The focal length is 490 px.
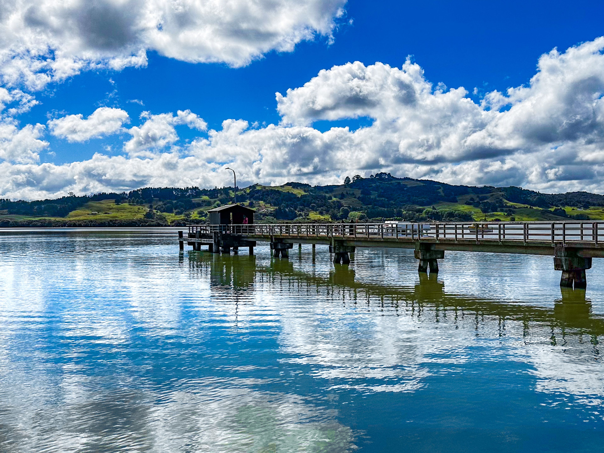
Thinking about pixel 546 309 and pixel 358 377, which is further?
pixel 546 309

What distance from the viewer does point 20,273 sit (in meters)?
41.4

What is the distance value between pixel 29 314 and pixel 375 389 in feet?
61.7

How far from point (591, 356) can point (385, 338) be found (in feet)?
21.1

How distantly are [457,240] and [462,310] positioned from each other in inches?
428

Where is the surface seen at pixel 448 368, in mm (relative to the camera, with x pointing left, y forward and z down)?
(-4242, 14062, 4102)

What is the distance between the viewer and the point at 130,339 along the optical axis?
18.0 metres

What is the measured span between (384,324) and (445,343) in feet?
11.3

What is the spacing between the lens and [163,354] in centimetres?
1595

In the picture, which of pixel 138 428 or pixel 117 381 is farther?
pixel 117 381

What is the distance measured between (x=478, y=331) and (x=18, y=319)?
789 inches

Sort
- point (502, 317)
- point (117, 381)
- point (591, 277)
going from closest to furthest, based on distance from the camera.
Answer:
point (117, 381) → point (502, 317) → point (591, 277)

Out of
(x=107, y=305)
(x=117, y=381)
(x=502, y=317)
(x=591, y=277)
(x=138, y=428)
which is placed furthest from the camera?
(x=591, y=277)

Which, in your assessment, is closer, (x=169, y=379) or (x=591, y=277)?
(x=169, y=379)

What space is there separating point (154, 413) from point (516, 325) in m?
14.6

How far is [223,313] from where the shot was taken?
23109mm

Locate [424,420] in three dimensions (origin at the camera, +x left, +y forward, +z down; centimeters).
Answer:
(-268, 1070, 427)

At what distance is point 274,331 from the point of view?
62.1 ft

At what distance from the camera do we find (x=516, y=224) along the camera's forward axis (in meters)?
32.9

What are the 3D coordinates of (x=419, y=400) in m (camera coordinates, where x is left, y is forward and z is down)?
(-2.83, 11.73, 4.20)

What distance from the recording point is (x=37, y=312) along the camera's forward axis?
79.0 ft

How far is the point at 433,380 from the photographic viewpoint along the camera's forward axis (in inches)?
513

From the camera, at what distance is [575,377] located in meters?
13.1
